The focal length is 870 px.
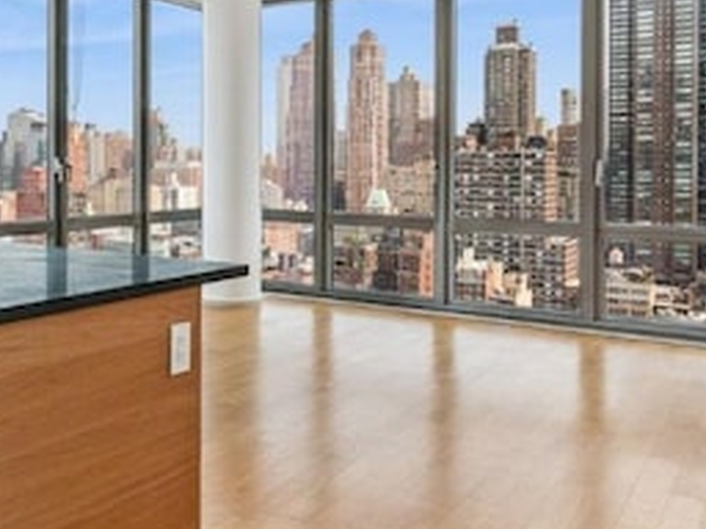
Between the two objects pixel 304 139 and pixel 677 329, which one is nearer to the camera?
pixel 677 329

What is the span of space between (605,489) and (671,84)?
3.72m

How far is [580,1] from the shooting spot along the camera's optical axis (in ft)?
21.5

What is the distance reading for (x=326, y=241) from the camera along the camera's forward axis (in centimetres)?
780

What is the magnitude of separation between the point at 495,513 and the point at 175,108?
523cm

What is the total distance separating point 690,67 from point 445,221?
2057 millimetres

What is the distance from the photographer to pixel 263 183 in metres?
8.05

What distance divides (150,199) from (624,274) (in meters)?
3.71

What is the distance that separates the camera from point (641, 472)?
3703mm

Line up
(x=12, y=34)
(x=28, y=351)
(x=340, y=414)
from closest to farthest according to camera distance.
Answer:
(x=28, y=351), (x=340, y=414), (x=12, y=34)

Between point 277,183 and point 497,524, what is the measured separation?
532 centimetres

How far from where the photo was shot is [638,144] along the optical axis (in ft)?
21.3

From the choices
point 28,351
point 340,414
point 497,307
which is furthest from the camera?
point 497,307

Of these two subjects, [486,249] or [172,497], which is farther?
[486,249]

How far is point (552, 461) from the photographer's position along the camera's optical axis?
377cm

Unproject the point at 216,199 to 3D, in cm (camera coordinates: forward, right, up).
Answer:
(734, -118, 56)

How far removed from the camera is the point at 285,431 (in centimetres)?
396

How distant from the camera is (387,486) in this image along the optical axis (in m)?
3.38

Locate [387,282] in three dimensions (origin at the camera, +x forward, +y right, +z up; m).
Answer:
(7.53, 0.25, -0.13)

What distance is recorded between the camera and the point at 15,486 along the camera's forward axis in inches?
66.4

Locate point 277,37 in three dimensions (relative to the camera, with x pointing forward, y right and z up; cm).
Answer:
(787, -71, 211)

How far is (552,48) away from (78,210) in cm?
378

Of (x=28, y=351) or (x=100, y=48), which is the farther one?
(x=100, y=48)
